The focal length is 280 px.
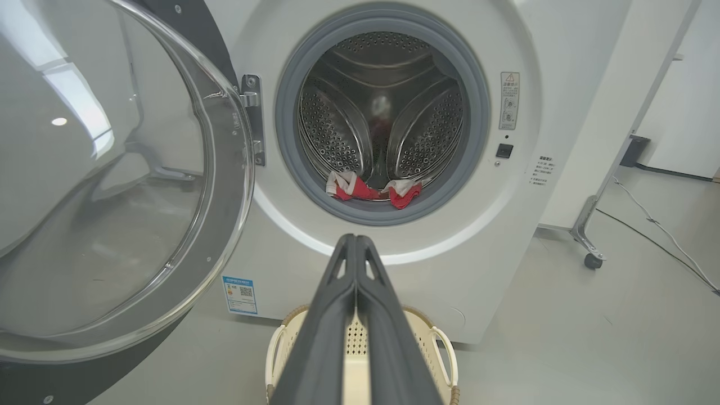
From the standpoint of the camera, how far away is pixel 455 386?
1.340 ft

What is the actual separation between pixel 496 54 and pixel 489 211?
24.0 cm

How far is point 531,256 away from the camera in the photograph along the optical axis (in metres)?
1.04

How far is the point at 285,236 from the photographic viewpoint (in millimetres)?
513

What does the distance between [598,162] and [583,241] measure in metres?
0.30

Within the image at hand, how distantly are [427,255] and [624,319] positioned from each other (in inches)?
29.29

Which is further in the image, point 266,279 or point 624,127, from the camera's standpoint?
point 624,127

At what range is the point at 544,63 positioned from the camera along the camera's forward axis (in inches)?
13.85

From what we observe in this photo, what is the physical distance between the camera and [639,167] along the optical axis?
2.58 m

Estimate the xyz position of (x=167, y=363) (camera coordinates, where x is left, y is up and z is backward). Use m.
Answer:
(0.387, -0.295, -0.534)

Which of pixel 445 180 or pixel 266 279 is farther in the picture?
pixel 266 279

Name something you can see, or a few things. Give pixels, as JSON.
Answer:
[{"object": "steel drum", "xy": [388, 102]}]

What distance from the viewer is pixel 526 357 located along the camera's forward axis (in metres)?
0.64

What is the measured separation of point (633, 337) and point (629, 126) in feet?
2.20

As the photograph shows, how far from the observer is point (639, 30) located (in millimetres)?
738

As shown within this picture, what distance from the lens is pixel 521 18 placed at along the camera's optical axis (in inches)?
12.92

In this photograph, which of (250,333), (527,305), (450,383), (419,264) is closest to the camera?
(450,383)

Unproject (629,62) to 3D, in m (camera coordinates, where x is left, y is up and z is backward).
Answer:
(-0.816, 0.466, -0.787)
